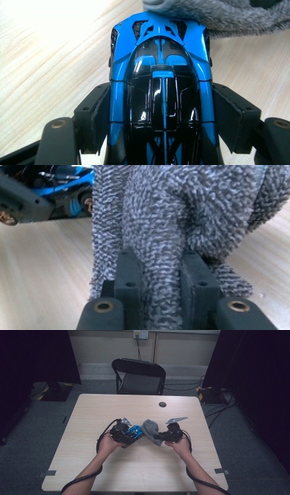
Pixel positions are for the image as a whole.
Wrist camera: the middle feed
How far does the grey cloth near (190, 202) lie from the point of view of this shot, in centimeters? 9.0 cm
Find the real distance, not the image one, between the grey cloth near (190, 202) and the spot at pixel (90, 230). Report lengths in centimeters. 15.4 cm
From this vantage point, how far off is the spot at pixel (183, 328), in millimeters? 81 mm
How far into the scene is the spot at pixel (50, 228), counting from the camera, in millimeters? 248 mm
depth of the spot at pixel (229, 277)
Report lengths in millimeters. 100 mm
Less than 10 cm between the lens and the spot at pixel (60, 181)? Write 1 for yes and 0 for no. 0
